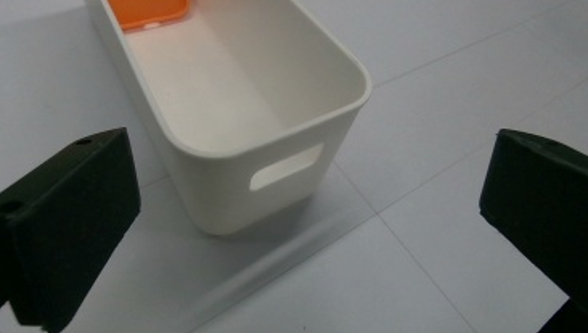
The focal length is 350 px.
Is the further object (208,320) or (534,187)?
(208,320)

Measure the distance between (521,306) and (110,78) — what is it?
32.5 cm

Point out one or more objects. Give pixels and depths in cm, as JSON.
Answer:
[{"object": "orange case", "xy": [143, 0], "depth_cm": 29.5}]

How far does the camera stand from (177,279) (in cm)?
19.1

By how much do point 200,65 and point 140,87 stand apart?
0.15 metres

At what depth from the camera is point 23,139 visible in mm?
226

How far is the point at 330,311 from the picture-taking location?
0.636 ft

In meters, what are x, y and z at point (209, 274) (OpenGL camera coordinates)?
(-0.048, -0.061, -0.195)

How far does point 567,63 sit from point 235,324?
41.2cm

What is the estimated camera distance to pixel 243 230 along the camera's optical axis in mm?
213

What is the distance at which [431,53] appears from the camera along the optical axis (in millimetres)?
342

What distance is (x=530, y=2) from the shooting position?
1.404 ft

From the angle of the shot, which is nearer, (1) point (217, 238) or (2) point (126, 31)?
(1) point (217, 238)

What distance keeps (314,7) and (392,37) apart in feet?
0.28

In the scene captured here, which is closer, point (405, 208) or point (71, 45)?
point (405, 208)

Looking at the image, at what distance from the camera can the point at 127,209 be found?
3.30 inches

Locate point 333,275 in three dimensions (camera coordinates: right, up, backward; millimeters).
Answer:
(23, -65, -206)

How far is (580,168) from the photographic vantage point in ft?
0.22
